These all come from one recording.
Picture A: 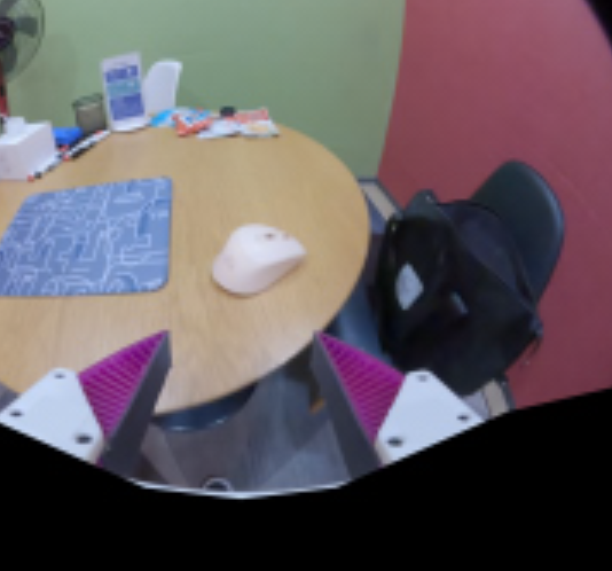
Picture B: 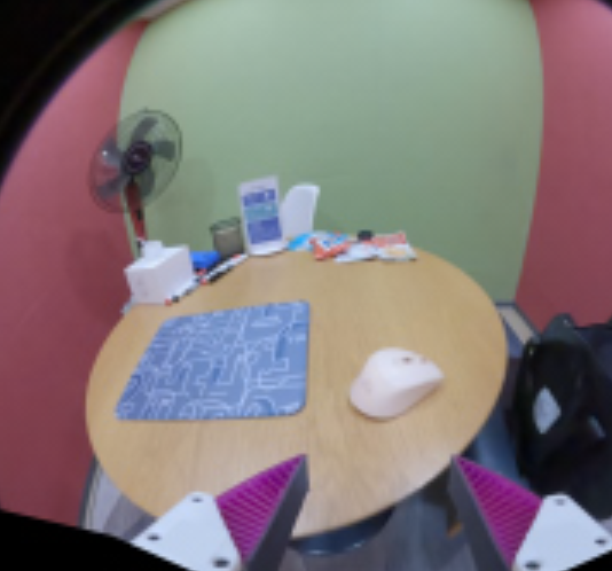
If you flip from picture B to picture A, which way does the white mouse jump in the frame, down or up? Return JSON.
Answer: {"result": "up"}
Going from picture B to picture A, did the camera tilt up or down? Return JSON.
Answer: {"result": "down"}
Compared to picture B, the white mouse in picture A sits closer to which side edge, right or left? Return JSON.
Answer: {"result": "left"}
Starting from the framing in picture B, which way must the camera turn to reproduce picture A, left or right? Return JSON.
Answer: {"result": "right"}
